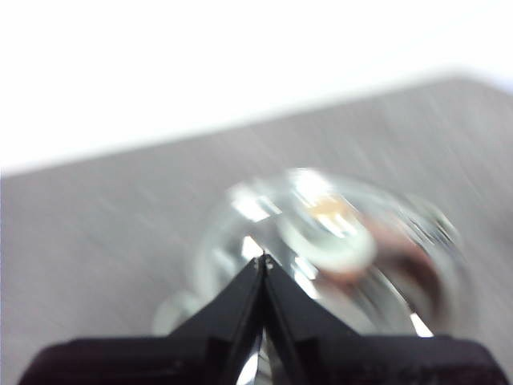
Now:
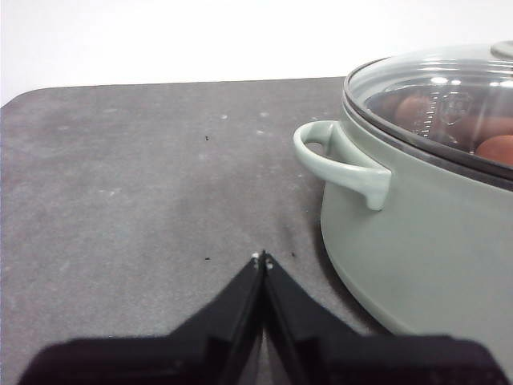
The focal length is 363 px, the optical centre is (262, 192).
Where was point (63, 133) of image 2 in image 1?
out of view
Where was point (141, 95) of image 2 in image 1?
[22, 191]
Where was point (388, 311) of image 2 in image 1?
out of view
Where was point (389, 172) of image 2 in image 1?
hidden
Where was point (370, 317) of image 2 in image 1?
out of view
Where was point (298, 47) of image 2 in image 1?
[174, 112]
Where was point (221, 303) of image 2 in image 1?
on the gripper
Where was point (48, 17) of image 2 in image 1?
out of view
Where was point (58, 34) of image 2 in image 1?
out of view
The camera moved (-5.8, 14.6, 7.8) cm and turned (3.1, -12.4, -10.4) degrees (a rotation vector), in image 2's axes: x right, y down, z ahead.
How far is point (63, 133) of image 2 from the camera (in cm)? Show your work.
In image 1: out of view, so can't triangulate
Depth by eye ~ 52.3 cm
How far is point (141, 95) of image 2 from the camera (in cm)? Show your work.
In image 1: (22, 191)
Lens distortion: small
With the camera's turn undone = (22, 191) rotated by (-3.1, 12.4, 10.4) degrees = (124, 178)
Shift in y = 178 - 95 = 83 px
Pixels from centre = 178 - 192 = -14 px
Depth = (focal length * move down - pixels from centre * move ahead) / shift = (363 * 14.6 - (-14) * 7.8) / 83 = (5299.8 - (-109.2)) / 83 = 5409 / 83 = 65.2 cm
